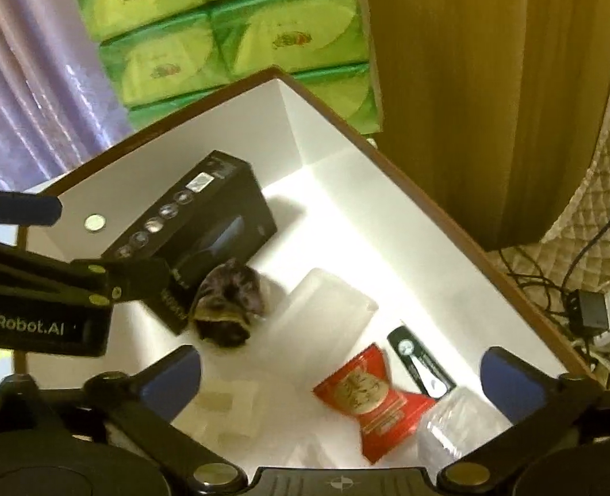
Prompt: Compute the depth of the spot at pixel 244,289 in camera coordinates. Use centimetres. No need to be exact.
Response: 31 cm.

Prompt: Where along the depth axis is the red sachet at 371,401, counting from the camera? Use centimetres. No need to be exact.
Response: 24 cm.

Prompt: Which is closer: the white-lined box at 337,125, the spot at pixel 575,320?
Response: The white-lined box at 337,125.

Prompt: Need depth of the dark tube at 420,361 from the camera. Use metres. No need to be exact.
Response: 0.26 m.

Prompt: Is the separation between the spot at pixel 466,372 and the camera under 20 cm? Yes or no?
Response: No.

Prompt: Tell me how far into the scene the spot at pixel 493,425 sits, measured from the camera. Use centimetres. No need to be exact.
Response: 17 cm.

